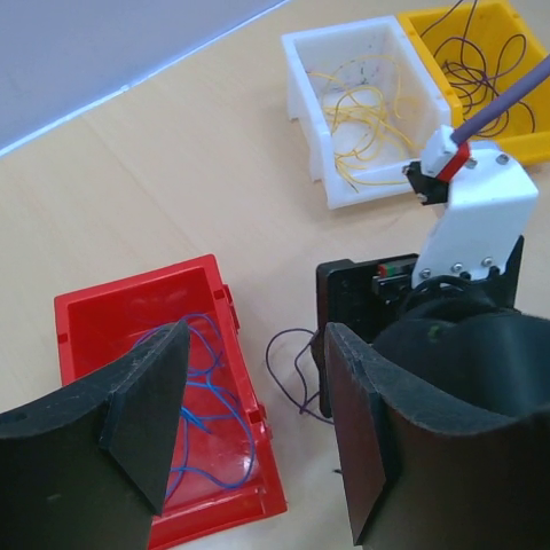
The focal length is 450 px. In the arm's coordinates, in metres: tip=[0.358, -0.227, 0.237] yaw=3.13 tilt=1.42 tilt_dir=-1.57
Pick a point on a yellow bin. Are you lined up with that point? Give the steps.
Yellow bin: at (534, 132)
Going straight down, the gripper lands at: (281, 450)
Offset right in the image ≈ 0.260 m
Offset up in the image ≈ 0.293 m
Image right, in the arm's axes = (cos(yaw), sin(yaw)) = (cos(3.13), sin(3.13)) = (-1.000, 0.012)
Image up, in the arm's axes = (-sin(yaw), cos(yaw)) = (-0.012, -1.000)
Move = offset right × image right + offset up × image up = 0.260 × (-1.000, 0.012) + 0.293 × (-0.012, -1.000) = (-0.264, -0.290) m
New position = tip + move = (0.358, -0.227) + (-0.264, -0.290) = (0.094, -0.517) m
Distance to move = √((-0.264)² + (-0.290)²) = 0.392 m
Lined up (within 0.02 m)? 0.392 ≥ 0.02, so no
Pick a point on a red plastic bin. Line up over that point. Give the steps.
Red plastic bin: at (101, 320)
Going straight down, the gripper lands at: (281, 450)
Offset right in the image ≈ -0.135 m
Offset up in the image ≈ 0.087 m
Image right, in the arm's axes = (cos(yaw), sin(yaw)) = (cos(3.13), sin(3.13)) = (-1.000, 0.012)
Image up, in the arm's axes = (-sin(yaw), cos(yaw)) = (-0.012, -1.000)
Move = offset right × image right + offset up × image up = -0.135 × (-1.000, 0.012) + 0.087 × (-0.012, -1.000) = (0.134, -0.089) m
New position = tip + move = (0.358, -0.227) + (0.134, -0.089) = (0.492, -0.316) m
Distance to move = √(0.134² + (-0.089)²) = 0.161 m
Lined up already (within 0.02 m)? 0.161 ≥ 0.02, so no
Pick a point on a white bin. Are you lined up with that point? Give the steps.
White bin: at (363, 52)
Going straight down, the gripper lands at: (281, 450)
Offset right in the image ≈ 0.094 m
Offset up in the image ≈ 0.382 m
Image right, in the arm's axes = (cos(yaw), sin(yaw)) = (cos(3.13), sin(3.13)) = (-1.000, 0.012)
Image up, in the arm's axes = (-sin(yaw), cos(yaw)) = (-0.012, -1.000)
Move = offset right × image right + offset up × image up = 0.094 × (-1.000, 0.012) + 0.382 × (-0.012, -1.000) = (-0.099, -0.381) m
New position = tip + move = (0.358, -0.227) + (-0.099, -0.381) = (0.259, -0.608) m
Distance to move = √((-0.099)² + (-0.381)²) = 0.394 m
Lined up (within 0.02 m)? 0.394 ≥ 0.02, so no
